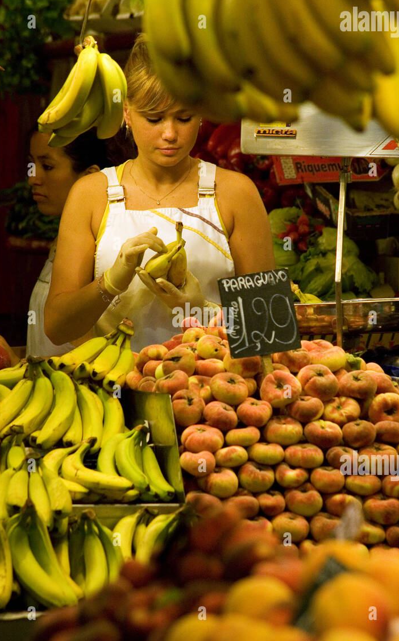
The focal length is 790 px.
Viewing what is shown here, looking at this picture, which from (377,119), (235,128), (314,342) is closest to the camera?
(377,119)

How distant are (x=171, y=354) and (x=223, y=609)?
140 centimetres

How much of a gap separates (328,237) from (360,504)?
3370mm

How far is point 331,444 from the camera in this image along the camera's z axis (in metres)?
1.95

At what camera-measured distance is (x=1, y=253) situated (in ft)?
22.5

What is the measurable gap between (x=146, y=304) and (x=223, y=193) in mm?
555

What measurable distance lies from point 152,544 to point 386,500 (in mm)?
612

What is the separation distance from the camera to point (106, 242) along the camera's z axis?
308cm

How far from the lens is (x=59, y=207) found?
14.3ft

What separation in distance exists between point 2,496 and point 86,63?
1.64 meters

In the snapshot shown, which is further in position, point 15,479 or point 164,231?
point 164,231

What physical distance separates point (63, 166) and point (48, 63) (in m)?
1.87

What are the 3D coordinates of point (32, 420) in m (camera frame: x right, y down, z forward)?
(-0.45, 0.27, 2.12)

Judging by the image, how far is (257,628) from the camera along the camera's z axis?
2.52 ft

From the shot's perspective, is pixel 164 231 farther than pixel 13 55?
No

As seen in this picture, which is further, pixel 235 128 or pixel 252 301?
pixel 235 128

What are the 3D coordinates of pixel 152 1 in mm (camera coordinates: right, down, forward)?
(-71, -482, 1204)

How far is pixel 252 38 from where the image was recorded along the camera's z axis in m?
1.13

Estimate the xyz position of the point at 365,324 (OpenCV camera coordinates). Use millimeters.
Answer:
(686, 17, 3238)

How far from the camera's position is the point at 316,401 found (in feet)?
6.56

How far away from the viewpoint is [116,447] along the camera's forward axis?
6.68 feet

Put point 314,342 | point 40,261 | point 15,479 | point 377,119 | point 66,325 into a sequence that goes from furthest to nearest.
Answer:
point 40,261 > point 66,325 > point 314,342 > point 15,479 > point 377,119

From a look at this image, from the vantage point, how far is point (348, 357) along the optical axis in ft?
7.49
